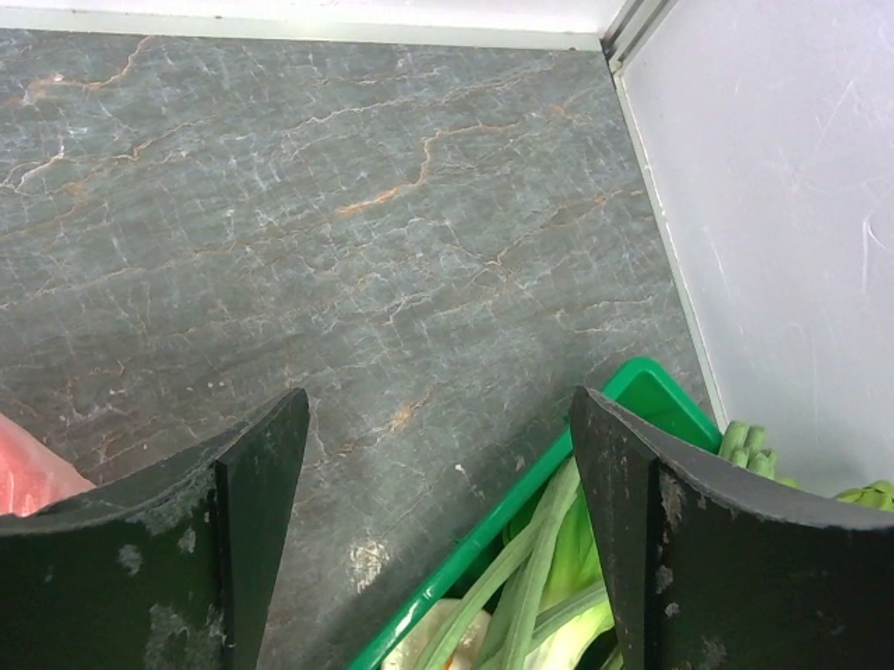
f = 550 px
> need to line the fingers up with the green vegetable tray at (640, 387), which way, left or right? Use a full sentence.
Aligning the TCP with the green vegetable tray at (640, 387) requires a shift to the right.
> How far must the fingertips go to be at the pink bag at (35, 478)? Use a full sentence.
Right now, the pink bag at (35, 478) is 10.9 cm from the gripper tips.
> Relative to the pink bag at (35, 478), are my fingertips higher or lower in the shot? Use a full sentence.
In the shot, the fingertips appear higher than the pink bag at (35, 478).
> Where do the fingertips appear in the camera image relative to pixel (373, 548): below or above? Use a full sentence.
The fingertips appear above pixel (373, 548) in the camera image.
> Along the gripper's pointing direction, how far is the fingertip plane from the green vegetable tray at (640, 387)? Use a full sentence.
Projected onto the approach axis, the distance from the fingertips to the green vegetable tray at (640, 387) comes to 14.4 cm.
